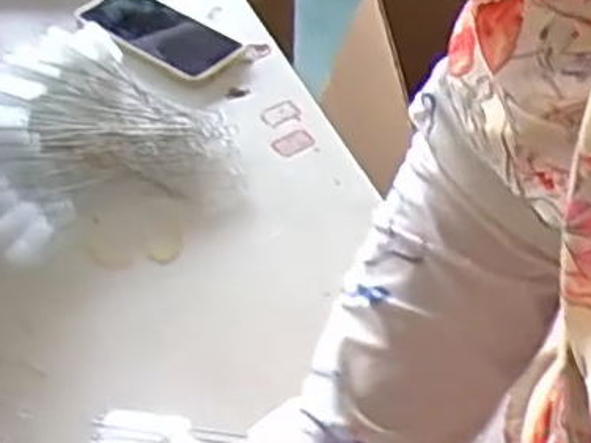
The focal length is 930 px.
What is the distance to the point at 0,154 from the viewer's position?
0.710 metres

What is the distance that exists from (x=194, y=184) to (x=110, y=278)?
0.113m

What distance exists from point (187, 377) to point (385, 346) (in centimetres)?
32.7

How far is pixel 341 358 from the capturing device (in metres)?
0.354

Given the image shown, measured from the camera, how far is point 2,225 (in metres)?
0.666

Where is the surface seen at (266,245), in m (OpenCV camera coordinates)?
(-0.023, 0.019, 0.730)

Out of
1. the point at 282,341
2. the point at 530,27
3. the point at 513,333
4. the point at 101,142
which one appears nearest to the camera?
the point at 530,27

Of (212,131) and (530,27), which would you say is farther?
(212,131)

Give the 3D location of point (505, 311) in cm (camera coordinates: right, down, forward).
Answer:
(8.0, 3.5, 35.6)

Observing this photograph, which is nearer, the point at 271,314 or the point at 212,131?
the point at 271,314

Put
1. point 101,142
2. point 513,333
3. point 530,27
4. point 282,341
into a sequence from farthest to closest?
point 101,142, point 282,341, point 513,333, point 530,27

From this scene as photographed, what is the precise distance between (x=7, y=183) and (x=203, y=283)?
162 millimetres

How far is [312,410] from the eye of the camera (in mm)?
350

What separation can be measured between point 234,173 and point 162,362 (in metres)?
0.183

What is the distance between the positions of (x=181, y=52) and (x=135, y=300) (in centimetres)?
28.8

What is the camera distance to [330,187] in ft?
2.552

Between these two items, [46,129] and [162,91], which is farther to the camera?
[162,91]

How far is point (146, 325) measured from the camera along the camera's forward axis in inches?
26.33

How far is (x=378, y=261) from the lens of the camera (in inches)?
14.39

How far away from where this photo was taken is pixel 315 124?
32.46 inches

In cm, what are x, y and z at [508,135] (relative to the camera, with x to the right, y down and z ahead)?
(7.3, -2.9, 31.7)

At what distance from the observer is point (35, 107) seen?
2.448 feet

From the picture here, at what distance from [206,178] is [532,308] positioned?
435 millimetres
